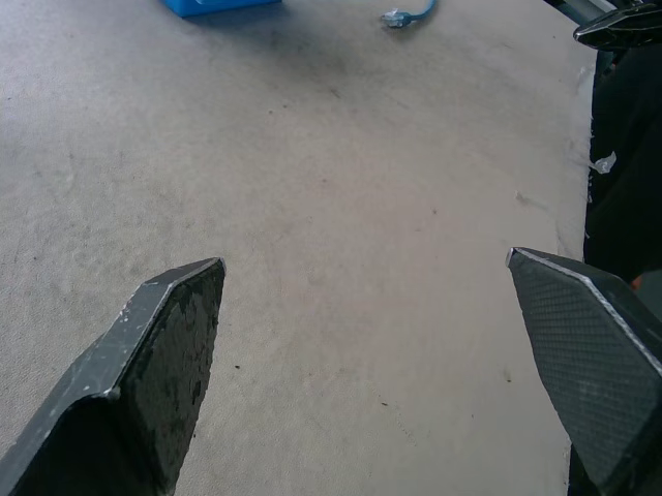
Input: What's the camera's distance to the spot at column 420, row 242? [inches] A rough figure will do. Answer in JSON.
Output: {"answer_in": 8}
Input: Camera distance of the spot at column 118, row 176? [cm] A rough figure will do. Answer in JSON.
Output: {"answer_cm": 16}
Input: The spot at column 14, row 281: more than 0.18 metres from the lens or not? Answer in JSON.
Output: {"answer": false}
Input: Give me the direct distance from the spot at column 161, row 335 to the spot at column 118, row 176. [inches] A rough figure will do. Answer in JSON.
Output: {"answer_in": 5}
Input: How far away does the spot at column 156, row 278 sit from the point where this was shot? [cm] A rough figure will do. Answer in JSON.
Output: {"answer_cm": 8}
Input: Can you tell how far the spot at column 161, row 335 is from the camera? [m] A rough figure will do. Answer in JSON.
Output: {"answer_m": 0.07}
